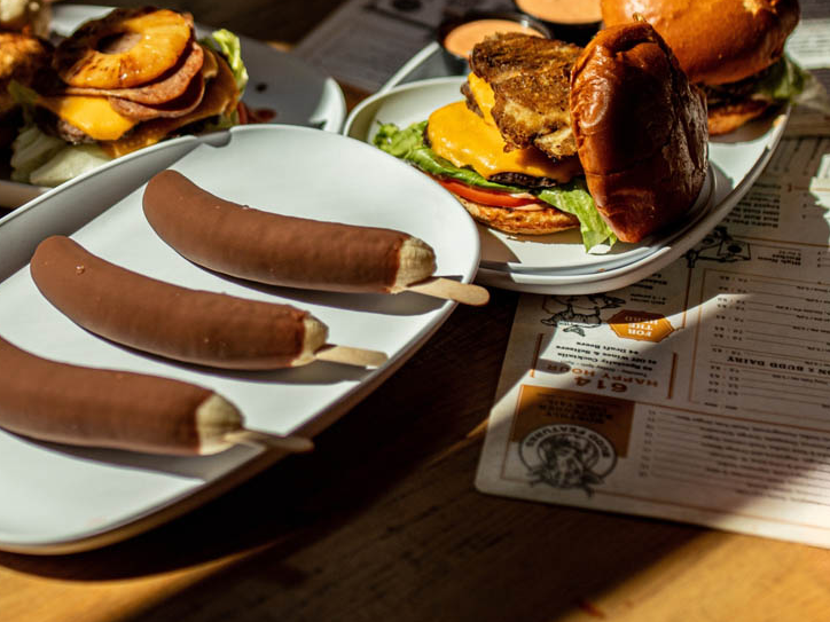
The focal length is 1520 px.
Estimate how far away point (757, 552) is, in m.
0.653
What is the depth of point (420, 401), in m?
0.726
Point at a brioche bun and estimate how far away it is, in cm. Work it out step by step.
Position in the image: (636, 130)
Edge pixels: (620, 25), (654, 231)
Size in pixels = √((654 − 620)² + (231 − 25)²) = 209 px
Actual size ≈ 10.2 cm
Depth = focal length × actual size / size in pixels = 1520 × 10.2 / 209 = 74.2 cm
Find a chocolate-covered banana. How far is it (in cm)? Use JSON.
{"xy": [84, 399], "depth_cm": 63.3}
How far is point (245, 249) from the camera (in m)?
0.709
